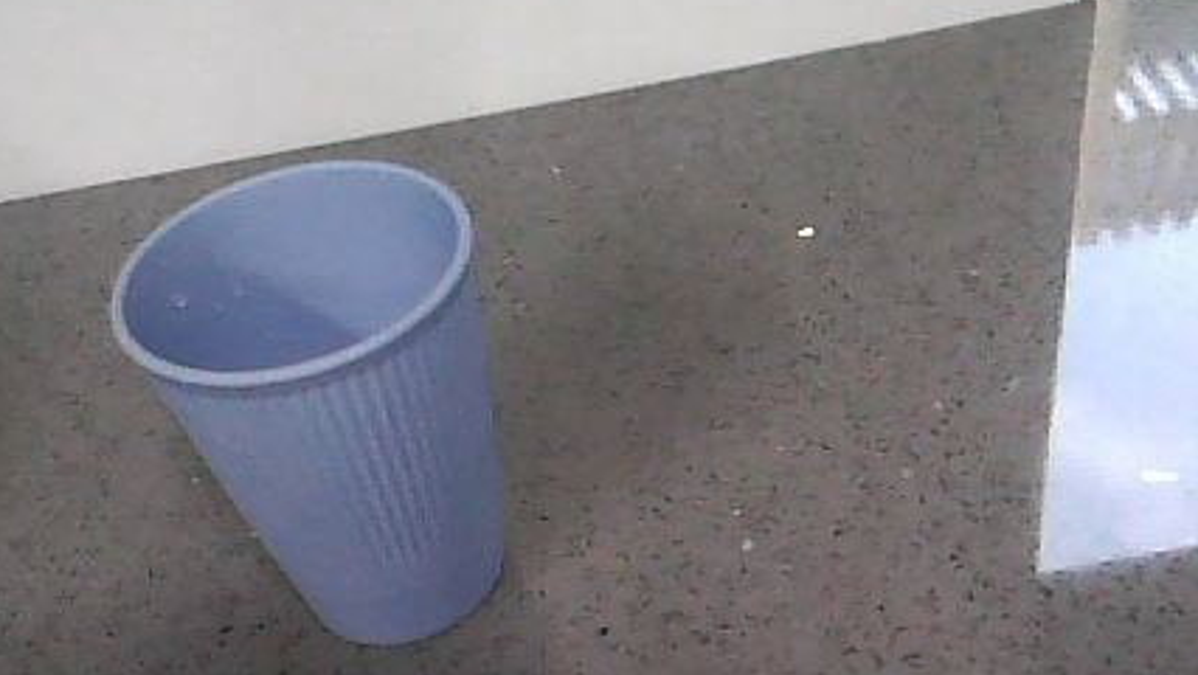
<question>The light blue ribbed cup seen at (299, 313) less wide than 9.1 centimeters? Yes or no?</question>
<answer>yes</answer>
